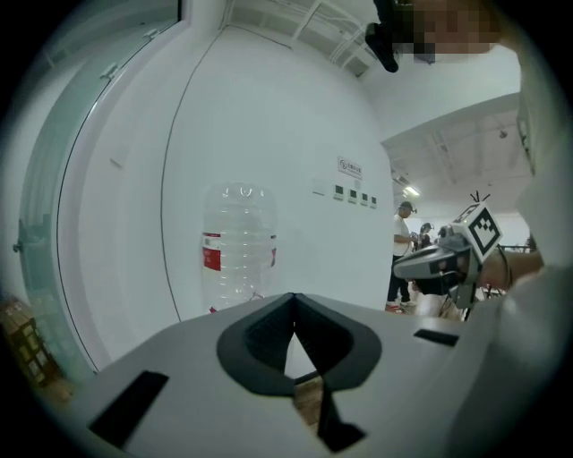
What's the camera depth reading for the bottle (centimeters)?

Somewhere near 34.3 cm.

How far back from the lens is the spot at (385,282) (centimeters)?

It's about 110.3 cm away.

